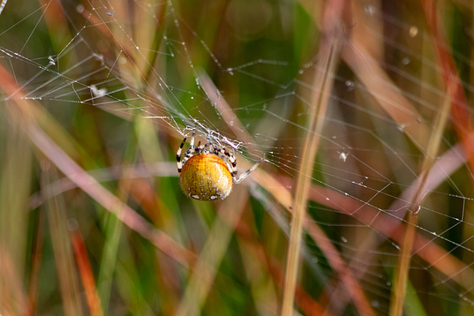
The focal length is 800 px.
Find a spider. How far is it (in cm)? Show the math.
Location: (208, 171)
Opposite edges: (176, 163), (244, 178)
Size in the image = sqrt((244 - 176)^2 + (178 - 163)^2) = 70 px
True size ≈ 1.6 cm
Depth = focal length * true size / size in the image = 800 * 1.6 / 70 = 18.3 cm
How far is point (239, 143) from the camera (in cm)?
19.6
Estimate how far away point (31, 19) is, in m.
0.226
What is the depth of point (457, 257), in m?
0.206
